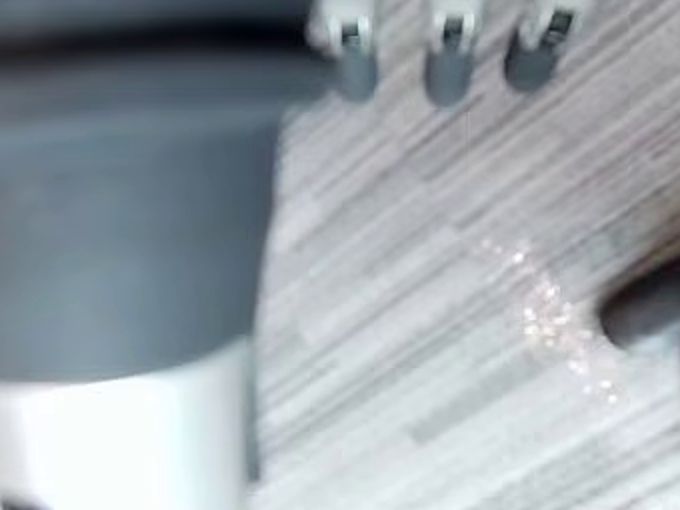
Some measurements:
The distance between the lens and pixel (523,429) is 587 mm.
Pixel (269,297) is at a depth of 704 mm.
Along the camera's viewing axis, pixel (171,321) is 60 mm out.
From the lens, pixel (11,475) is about 69 mm away.
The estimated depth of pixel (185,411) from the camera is 63 mm.
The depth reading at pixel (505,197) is 594 mm.
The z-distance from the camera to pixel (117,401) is 63 mm.
